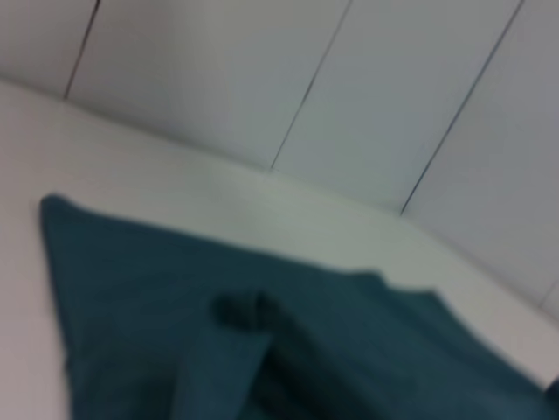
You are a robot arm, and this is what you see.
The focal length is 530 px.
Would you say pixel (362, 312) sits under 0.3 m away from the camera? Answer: no
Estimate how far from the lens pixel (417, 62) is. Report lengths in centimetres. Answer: 110.5 cm from the camera.
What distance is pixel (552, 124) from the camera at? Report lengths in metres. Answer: 1.039 m from the camera.
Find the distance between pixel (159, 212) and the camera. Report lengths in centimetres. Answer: Around 61.1 cm.
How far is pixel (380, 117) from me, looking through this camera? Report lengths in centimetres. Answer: Maybe 112.7 cm.
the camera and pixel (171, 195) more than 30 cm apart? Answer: yes
